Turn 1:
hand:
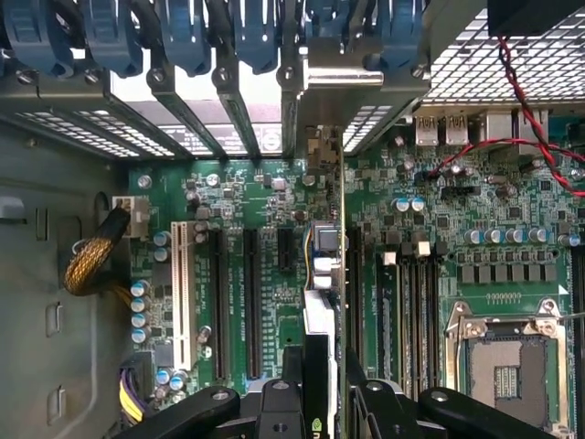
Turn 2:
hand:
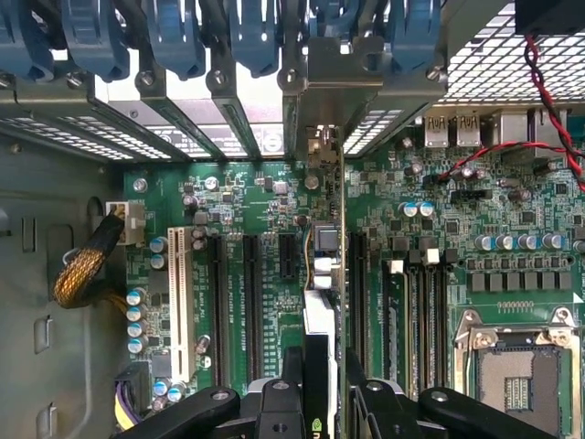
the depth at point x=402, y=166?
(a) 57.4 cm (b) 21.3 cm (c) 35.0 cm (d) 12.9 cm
(b) 21.3 cm
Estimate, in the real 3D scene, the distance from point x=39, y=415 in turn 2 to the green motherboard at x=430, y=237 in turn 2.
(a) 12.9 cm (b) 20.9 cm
(b) 20.9 cm
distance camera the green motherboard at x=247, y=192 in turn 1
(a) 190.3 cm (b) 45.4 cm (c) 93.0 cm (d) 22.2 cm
(d) 22.2 cm
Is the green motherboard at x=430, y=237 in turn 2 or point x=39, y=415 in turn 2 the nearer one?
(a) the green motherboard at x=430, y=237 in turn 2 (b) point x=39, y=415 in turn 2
(b) point x=39, y=415 in turn 2
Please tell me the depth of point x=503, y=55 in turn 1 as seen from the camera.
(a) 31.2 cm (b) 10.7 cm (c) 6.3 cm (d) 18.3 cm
(b) 10.7 cm
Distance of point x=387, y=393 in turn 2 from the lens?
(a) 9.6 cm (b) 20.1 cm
(a) 9.6 cm
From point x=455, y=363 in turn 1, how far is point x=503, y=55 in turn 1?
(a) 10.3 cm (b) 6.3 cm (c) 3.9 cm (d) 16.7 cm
(d) 16.7 cm
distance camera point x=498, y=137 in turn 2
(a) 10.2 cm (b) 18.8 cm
(b) 18.8 cm
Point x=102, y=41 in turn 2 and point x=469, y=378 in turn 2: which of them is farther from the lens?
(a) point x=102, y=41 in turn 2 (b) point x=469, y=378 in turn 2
(b) point x=469, y=378 in turn 2
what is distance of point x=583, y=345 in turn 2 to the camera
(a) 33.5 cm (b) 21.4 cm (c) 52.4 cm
(b) 21.4 cm
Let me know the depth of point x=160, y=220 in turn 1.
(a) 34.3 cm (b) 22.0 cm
(b) 22.0 cm
